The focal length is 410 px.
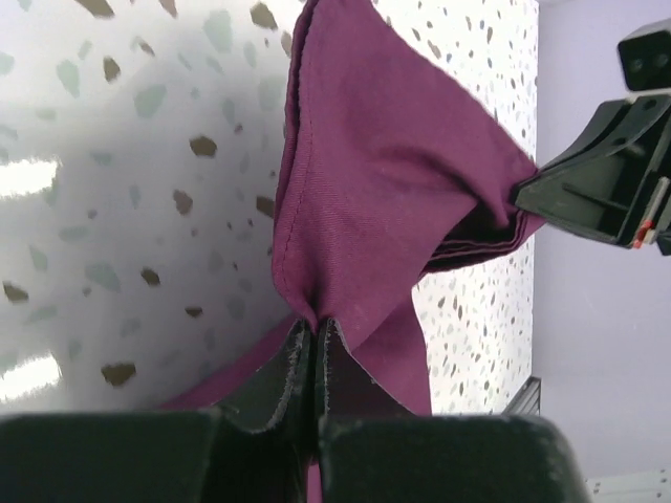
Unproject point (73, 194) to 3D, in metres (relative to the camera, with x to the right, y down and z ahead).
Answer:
(-0.139, -0.031, 0.209)

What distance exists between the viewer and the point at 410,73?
203mm

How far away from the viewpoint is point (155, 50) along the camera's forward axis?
233 millimetres

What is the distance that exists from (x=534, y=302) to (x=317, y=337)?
82.7 cm

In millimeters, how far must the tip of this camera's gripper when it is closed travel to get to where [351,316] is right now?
16

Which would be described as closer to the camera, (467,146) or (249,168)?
(467,146)

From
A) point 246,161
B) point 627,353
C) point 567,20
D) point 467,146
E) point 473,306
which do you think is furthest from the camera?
point 627,353

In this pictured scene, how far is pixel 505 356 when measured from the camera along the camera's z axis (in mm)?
731

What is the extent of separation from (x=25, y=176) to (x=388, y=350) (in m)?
0.309

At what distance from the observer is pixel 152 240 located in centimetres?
24.1

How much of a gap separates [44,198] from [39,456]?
0.215 meters

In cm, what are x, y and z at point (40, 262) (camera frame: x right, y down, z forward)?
(-15.1, 0.4, 20.2)

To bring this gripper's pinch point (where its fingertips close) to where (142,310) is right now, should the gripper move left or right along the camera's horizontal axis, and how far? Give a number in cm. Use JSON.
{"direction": "left", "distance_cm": 11.1}

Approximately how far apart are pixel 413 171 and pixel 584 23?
707 millimetres

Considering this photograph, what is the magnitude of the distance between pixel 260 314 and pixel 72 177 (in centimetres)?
15.1

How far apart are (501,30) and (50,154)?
0.611 m

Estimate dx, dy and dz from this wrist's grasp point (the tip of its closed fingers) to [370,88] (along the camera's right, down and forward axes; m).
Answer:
(0.021, -0.100, 0.037)

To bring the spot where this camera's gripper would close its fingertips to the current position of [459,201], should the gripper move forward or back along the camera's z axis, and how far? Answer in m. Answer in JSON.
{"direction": "forward", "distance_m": 0.081}

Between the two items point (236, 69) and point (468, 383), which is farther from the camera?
point (468, 383)

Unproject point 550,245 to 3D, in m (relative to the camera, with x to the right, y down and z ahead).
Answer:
(0.412, -0.018, 0.801)

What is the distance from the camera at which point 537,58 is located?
2.346ft

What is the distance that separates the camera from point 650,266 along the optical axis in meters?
0.707

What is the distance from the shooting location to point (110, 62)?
217 millimetres

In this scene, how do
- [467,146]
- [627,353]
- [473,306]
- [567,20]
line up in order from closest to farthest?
[467,146]
[473,306]
[567,20]
[627,353]

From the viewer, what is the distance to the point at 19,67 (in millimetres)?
190

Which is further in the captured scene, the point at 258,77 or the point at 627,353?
the point at 627,353

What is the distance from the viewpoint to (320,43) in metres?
0.164
